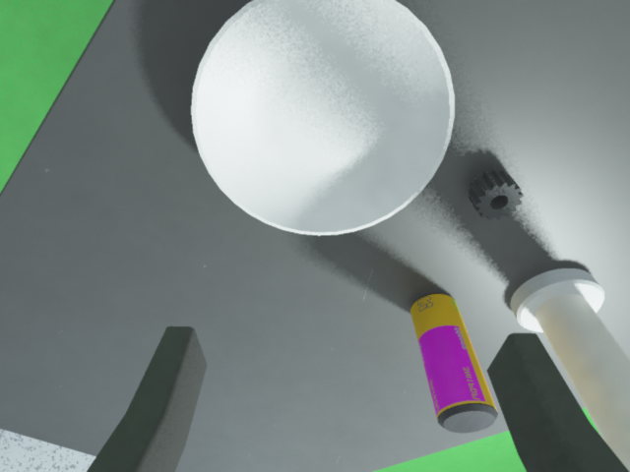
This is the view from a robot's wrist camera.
Input: what depth is the bowl at (x=323, y=111) at
Measure in m.
Output: approx. 0.278 metres
Input: is the can at (x=452, y=366) closer than 0.7 metres to the camera
Yes or no?
Output: yes
Input: depth from camera for the gear at (x=491, y=189)
Measure in m.
Output: approx. 0.301 metres
Input: Could you work out the distance between the can at (x=452, y=366) and the gear at (x=491, y=189) (m)?
Output: approx. 0.168 metres
Input: Less than 0.24 metres between the lens and the surface at (x=127, y=286)? Yes or no?
Output: no
Input: checking depth order, the surface at (x=469, y=281) or the surface at (x=12, y=190) nearer the camera?
Output: the surface at (x=12, y=190)
Input: the surface at (x=321, y=359) vs the surface at (x=242, y=90), which is further away
Output: the surface at (x=321, y=359)
